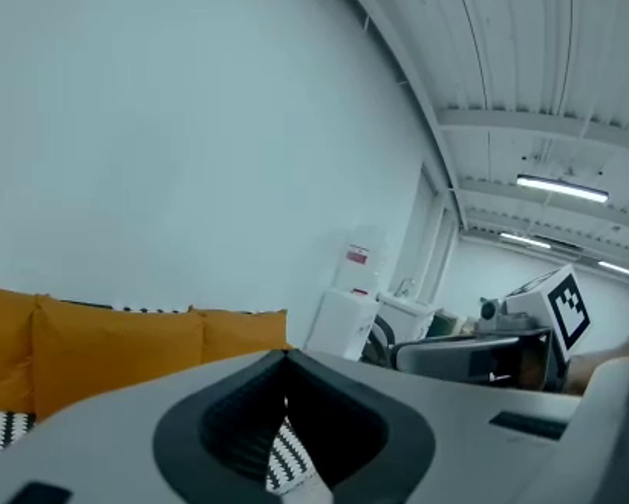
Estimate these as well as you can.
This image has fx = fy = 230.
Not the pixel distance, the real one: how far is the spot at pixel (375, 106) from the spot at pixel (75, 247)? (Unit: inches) 78.4 in
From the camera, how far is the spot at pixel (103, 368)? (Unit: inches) 17.5 in
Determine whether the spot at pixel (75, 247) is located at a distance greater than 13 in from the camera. yes
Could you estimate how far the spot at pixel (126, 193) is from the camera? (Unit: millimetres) 614 mm
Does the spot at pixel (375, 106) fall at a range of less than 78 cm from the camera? no
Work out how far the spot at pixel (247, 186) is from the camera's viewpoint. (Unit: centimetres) 97.3 cm
